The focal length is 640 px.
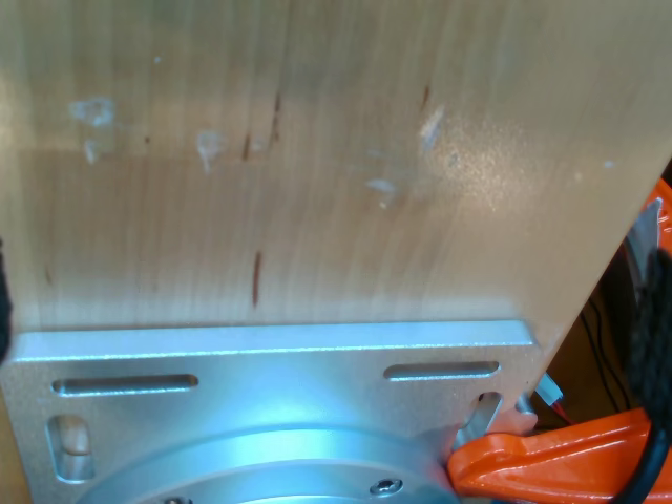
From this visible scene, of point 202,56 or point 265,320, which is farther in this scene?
point 265,320

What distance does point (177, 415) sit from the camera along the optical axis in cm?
16.0

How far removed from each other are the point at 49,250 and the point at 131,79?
4.2 centimetres

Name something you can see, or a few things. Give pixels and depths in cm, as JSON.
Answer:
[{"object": "orange clamp", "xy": [557, 462], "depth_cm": 19.2}, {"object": "metal mounting plate", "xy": [274, 379], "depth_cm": 15.8}]

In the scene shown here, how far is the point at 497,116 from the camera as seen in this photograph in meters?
0.130

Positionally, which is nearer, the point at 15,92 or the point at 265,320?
the point at 15,92

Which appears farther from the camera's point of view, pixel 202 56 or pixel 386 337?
pixel 386 337

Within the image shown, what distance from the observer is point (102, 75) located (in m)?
0.110

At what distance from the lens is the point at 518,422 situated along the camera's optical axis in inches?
7.65

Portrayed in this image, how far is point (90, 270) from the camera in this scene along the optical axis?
0.135m

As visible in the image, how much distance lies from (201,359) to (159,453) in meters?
0.036

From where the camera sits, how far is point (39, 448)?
15.8 cm

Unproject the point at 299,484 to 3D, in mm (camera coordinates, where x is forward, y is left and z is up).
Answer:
(175, 12, -64)

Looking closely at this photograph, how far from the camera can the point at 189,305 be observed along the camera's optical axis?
0.146 meters

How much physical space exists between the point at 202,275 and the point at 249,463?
0.054 m

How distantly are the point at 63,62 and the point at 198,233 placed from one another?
0.137 ft

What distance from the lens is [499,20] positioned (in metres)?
0.116

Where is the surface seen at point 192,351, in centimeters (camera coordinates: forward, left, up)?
(14.7, 3.5, -2.3)
